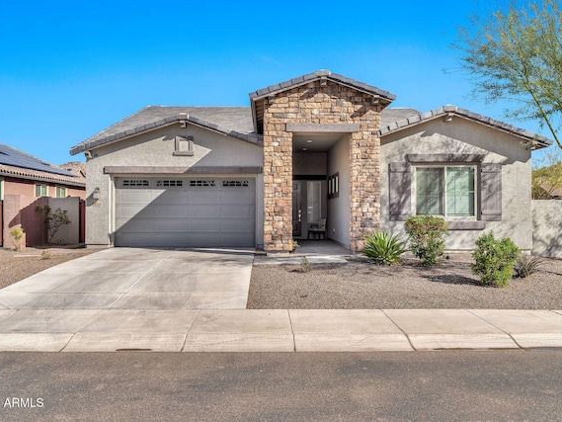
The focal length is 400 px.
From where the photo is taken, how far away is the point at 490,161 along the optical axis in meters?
12.5

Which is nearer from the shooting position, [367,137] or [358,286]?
[358,286]

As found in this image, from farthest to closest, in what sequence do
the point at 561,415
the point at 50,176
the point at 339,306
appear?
the point at 50,176, the point at 339,306, the point at 561,415

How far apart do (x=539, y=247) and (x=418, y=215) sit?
15.3 feet

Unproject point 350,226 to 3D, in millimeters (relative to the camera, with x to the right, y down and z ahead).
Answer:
(2137, 486, 12235)

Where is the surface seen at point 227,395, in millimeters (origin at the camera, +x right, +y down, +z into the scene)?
(-519, 1806, 3905)

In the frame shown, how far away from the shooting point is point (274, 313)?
6500 millimetres

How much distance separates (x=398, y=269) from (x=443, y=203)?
3832 millimetres

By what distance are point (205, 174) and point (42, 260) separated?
5.50 metres

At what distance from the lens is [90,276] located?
9139mm

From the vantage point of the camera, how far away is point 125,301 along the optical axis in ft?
23.7

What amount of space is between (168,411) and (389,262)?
25.9 ft

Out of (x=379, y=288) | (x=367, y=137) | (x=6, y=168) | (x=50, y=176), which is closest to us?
(x=379, y=288)

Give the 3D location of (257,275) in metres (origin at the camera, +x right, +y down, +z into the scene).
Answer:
(-0.55, 1.50, 9.29)

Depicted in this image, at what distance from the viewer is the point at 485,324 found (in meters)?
5.92

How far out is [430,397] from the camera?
151 inches

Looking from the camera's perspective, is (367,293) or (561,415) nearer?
(561,415)

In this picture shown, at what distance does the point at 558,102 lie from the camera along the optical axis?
378 inches

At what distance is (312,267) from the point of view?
10174 mm

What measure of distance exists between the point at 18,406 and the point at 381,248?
336 inches

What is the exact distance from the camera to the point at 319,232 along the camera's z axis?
17.1m

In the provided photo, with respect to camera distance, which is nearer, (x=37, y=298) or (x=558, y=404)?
(x=558, y=404)

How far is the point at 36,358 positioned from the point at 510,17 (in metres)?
11.9
